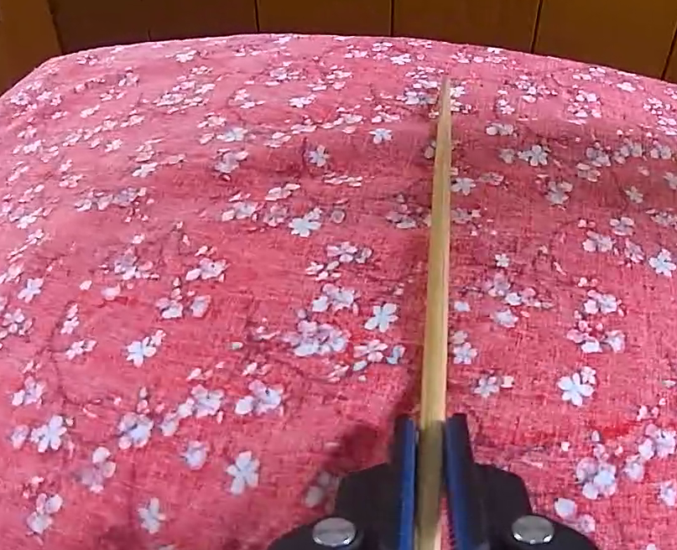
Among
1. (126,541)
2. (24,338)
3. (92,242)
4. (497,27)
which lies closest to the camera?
(126,541)

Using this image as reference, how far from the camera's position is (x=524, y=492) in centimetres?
8.3

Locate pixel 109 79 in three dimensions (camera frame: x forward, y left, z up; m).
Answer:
(0.282, 0.146, 0.121)

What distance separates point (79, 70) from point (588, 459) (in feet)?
1.18

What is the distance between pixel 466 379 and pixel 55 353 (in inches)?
5.09

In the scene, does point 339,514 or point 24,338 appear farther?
point 24,338

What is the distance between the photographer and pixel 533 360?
0.14m

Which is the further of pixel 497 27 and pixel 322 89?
pixel 497 27

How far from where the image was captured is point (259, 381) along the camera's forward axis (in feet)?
0.46

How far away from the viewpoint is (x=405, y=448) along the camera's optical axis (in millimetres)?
101

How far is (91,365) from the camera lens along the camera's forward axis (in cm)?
14.6

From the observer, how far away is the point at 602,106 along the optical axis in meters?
0.23

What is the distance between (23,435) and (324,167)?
14.6 centimetres

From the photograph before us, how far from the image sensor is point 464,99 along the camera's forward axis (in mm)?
236

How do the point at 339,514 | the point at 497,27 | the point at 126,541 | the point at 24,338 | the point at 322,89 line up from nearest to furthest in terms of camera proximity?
the point at 339,514 < the point at 126,541 < the point at 24,338 < the point at 322,89 < the point at 497,27

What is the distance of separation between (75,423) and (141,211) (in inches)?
3.50

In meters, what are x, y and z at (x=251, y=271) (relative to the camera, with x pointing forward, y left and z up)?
(0.167, 0.028, 0.001)

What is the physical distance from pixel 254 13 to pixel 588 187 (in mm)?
1359

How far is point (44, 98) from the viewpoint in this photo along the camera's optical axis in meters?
0.28

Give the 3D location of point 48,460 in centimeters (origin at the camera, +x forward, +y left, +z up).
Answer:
(12.5, 8.6, -5.1)

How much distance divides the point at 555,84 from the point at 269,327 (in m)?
0.20

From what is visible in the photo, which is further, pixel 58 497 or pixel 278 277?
pixel 278 277

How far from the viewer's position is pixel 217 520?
0.11 meters
